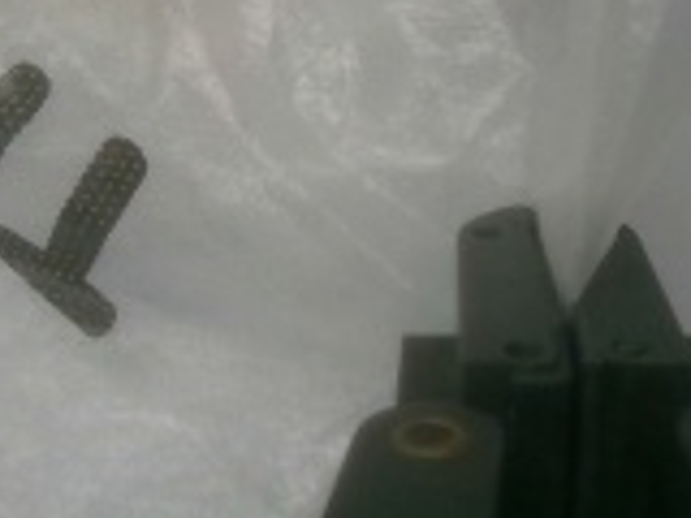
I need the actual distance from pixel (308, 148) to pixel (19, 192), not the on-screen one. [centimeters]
They're about 4.0 cm apart.
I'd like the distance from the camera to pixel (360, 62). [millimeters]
133 mm from the camera.
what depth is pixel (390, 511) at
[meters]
The depth is 0.063 m.
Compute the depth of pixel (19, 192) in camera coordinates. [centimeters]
The depth is 13.3 cm.
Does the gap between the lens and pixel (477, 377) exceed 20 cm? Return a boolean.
false
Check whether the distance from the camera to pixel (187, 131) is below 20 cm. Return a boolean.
true
